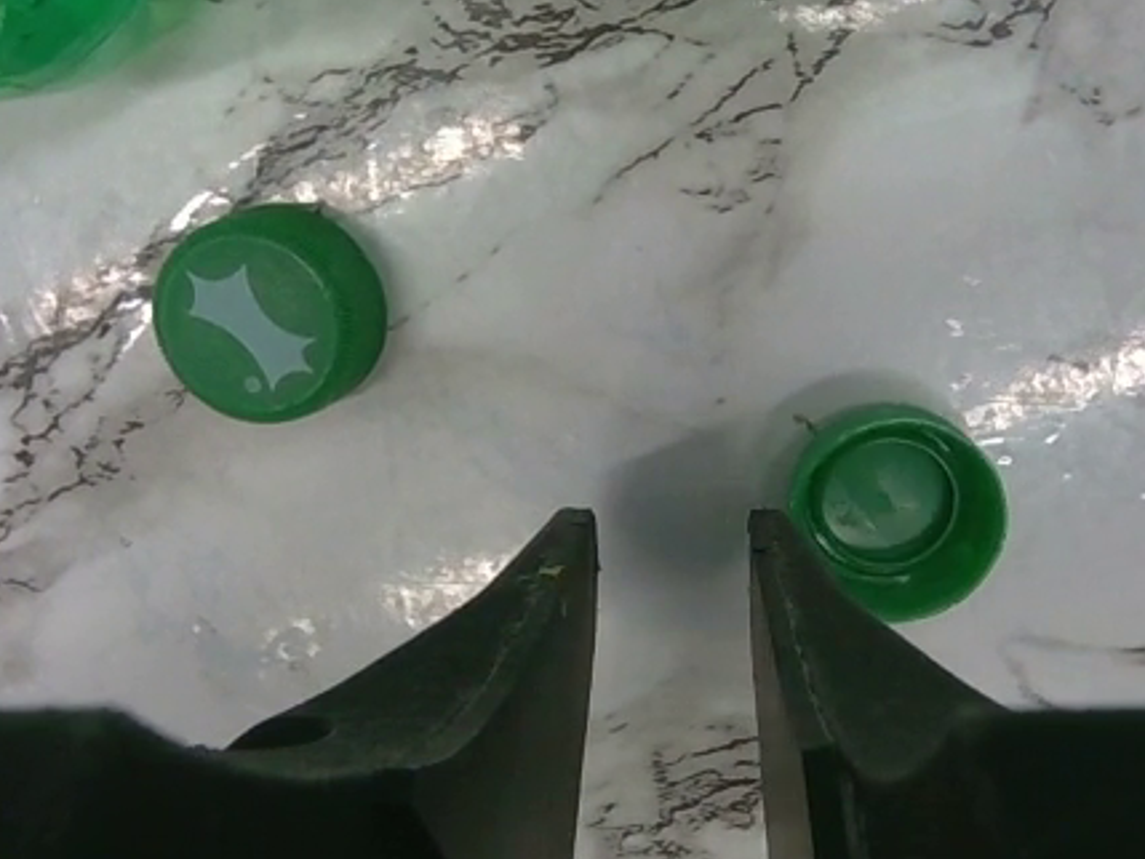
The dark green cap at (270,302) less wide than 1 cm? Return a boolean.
false
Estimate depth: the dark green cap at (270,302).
The camera is 14.0 cm from the dark green cap at (270,302).
